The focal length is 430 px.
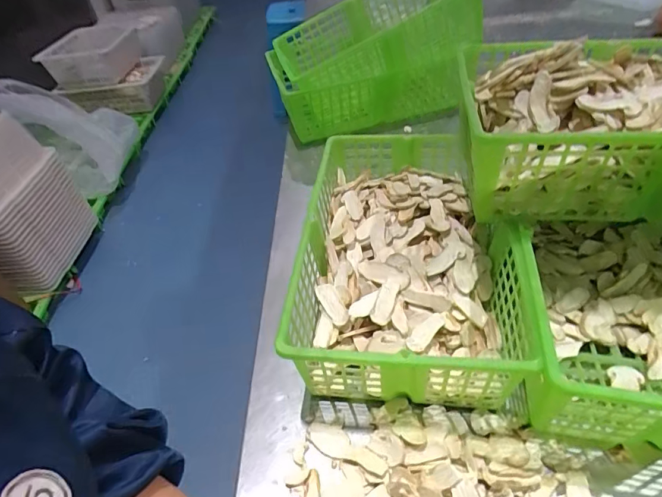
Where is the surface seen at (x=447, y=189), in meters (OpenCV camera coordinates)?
(0.145, -0.073, 0.536)

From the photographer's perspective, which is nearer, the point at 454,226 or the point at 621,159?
the point at 621,159

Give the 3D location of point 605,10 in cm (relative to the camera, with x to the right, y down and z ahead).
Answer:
(74.1, -64.0, 116.6)

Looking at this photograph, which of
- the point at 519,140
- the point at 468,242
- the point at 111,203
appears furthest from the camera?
the point at 111,203

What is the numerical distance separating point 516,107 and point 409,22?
336mm

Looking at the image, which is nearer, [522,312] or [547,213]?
[522,312]

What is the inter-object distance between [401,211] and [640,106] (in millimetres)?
243

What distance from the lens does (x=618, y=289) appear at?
1.517ft

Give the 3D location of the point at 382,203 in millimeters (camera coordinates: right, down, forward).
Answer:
(63, -54, 522)

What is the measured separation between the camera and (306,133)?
2.606 feet

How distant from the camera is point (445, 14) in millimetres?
684

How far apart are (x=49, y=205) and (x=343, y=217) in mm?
1506

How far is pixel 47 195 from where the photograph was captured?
1.604m

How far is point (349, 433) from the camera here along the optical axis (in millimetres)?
407

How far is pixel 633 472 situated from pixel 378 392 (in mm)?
221

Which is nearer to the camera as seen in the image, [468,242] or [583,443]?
[583,443]

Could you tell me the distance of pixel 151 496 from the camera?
0.308m

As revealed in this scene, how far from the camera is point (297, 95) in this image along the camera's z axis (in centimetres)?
72.1

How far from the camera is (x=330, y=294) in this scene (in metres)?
0.461

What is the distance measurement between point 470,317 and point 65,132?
2113 mm

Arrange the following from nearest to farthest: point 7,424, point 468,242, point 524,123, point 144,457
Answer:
1. point 7,424
2. point 144,457
3. point 524,123
4. point 468,242

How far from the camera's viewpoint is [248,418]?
0.427 m

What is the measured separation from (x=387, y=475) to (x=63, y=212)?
5.531ft
